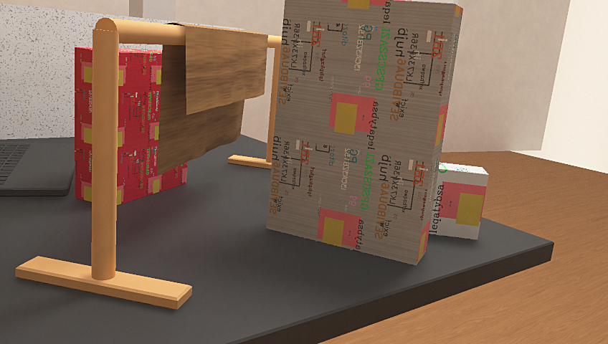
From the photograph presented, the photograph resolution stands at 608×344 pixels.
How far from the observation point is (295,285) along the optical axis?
54.7cm

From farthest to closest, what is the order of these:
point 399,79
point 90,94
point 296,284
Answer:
point 90,94 → point 399,79 → point 296,284

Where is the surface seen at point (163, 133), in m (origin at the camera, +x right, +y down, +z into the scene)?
(-0.155, -0.042, 0.610)

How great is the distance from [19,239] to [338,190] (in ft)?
1.17

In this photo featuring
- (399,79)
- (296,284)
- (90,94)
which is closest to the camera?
(296,284)

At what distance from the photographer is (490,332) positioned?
1793 mm

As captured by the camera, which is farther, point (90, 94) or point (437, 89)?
point (90, 94)

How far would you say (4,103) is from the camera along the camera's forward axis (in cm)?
104.0

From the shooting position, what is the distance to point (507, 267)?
0.69m

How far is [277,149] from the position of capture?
26.53 inches

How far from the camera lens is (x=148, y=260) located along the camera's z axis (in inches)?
22.55

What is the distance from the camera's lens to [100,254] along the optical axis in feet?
1.60

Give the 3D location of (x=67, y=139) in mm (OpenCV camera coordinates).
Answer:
(-473, -65, 1107)

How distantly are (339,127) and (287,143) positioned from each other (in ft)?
0.23

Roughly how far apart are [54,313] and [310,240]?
12.16 inches

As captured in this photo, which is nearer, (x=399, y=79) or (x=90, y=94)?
(x=399, y=79)

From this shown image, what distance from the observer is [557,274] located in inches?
92.31

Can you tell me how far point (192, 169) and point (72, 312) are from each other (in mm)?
519

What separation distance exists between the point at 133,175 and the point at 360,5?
380 mm

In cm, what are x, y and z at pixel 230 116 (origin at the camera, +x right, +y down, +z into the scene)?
(-10.9, -8.2, 81.7)

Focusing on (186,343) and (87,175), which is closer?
(186,343)

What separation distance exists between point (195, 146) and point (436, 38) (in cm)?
32.3

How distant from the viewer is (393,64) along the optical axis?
59.7cm
